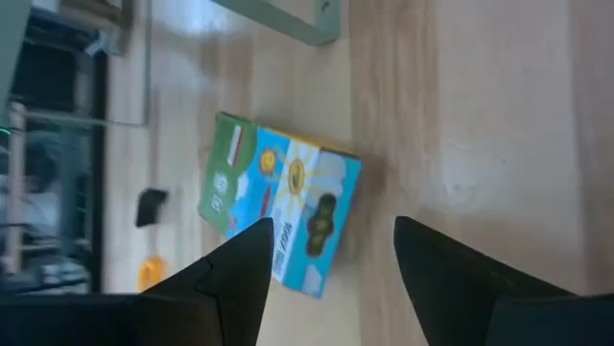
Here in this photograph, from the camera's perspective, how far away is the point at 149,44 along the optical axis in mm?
382

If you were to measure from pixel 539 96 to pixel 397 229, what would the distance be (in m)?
0.069

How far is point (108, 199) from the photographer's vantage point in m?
0.483

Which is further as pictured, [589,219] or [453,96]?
[453,96]

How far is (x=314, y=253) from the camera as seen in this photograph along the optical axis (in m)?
0.148

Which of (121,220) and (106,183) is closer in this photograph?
(121,220)

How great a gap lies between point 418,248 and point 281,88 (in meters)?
0.150

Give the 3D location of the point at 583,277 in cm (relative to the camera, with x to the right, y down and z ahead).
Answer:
(8.9, 3.3, 9.9)

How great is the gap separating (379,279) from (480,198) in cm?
6.0

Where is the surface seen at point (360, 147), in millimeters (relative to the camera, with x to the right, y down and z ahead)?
(26, -15, 161)

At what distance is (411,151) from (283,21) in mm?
87

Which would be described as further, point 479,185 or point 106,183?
point 106,183

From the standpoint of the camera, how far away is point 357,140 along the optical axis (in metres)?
0.162

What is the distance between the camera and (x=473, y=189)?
0.402ft

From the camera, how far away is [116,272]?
444 mm

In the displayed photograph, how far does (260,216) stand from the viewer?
16.8cm

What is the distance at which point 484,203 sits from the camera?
4.71 inches

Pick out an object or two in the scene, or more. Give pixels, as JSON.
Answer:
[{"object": "teal printed cardboard box", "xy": [278, 213]}]
